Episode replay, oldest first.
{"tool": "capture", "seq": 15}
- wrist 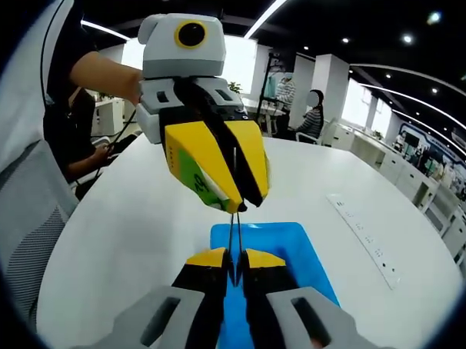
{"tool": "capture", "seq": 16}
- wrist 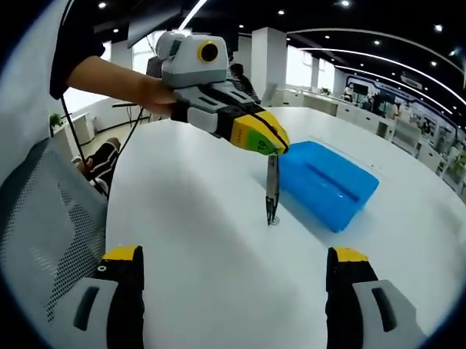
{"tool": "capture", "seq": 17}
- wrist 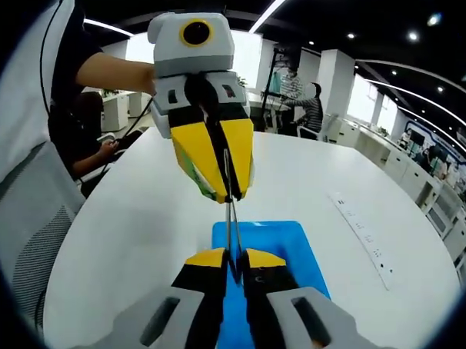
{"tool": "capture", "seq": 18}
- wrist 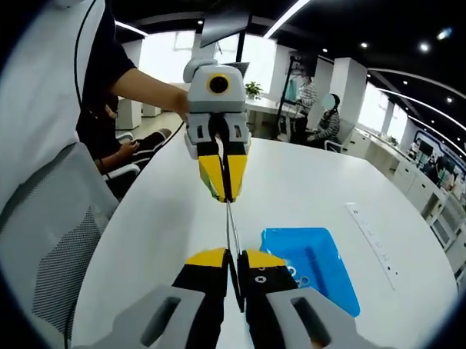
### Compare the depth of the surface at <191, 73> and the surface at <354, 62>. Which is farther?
surface at <354, 62>

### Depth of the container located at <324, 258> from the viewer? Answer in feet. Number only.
0.7

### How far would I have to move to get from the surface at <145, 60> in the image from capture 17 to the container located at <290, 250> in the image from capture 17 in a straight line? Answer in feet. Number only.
16.6

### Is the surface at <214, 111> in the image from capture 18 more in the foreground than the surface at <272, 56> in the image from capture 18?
yes

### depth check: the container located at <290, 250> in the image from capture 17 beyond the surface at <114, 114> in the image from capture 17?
no

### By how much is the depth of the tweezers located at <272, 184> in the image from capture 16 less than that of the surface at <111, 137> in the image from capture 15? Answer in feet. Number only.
7.5

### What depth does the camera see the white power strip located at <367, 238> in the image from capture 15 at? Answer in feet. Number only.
0.8

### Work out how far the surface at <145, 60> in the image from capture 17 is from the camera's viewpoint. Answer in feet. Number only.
10.3

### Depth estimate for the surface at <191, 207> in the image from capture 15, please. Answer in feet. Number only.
0.9

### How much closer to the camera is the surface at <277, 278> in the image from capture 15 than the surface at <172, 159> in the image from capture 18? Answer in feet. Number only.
1.3

